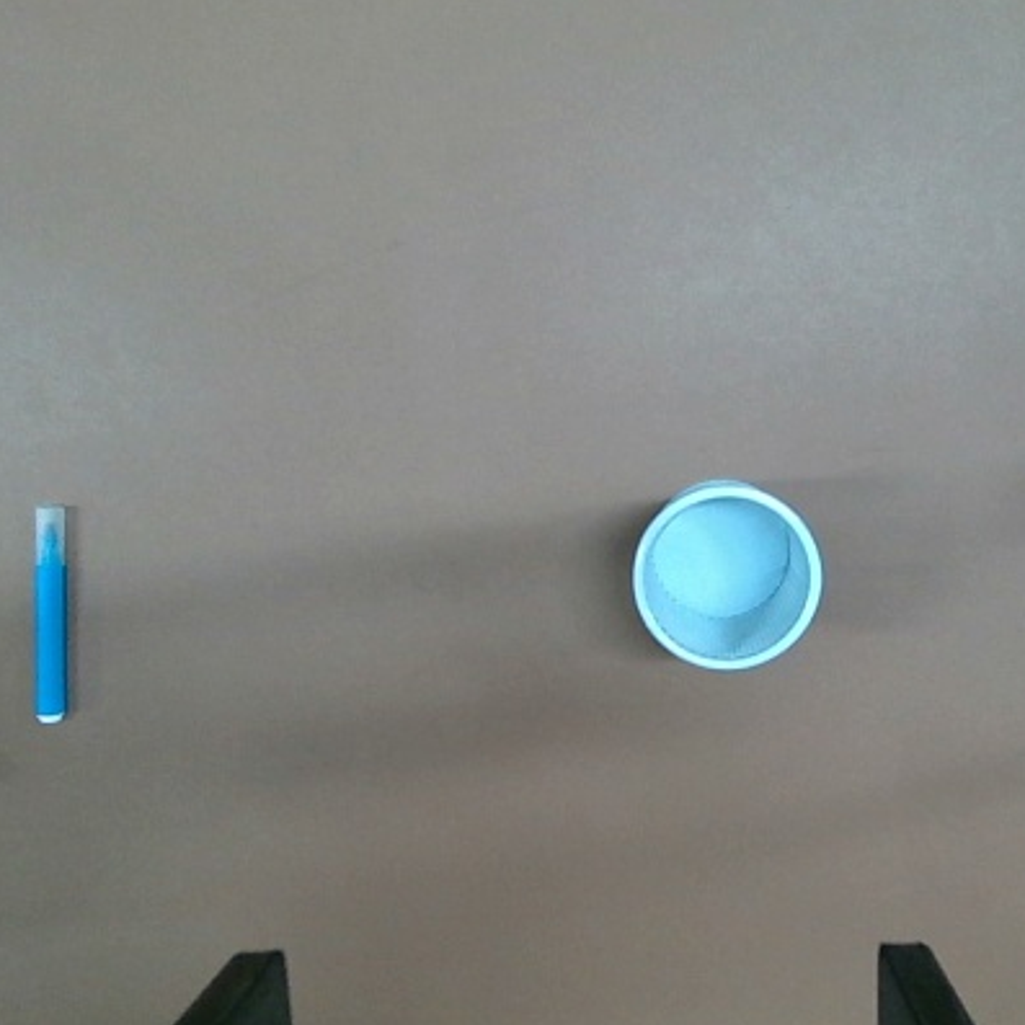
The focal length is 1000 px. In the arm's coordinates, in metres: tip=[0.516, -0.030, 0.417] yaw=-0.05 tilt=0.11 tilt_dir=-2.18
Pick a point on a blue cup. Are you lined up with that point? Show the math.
Blue cup: at (729, 564)
Going straight down, the gripper lands at: (667, 553)
Gap right in the picture ≈ 0.035 m
Gap up in the picture ≈ -0.006 m
Picture right, in the arm's axes = (cos(yaw), sin(yaw)) = (cos(-0.05), sin(-0.05)) = (0.999, -0.050)
Picture up, in the arm's axes = (-sin(yaw), cos(yaw)) = (0.050, 0.999)
Move = gap right · picture right + gap up · picture up = 0.035 · (0.999, -0.050) + (-0.006) · (0.050, 0.999) = (0.035, -0.008) m
Target = tip + move = (0.516, -0.030) + (0.035, -0.008) = (0.551, -0.038) m
Distance to move = √(0.035² + (-0.008)²) = 0.036 m
Lined up (within 0.02 m)? 0.036 ≥ 0.02, so no
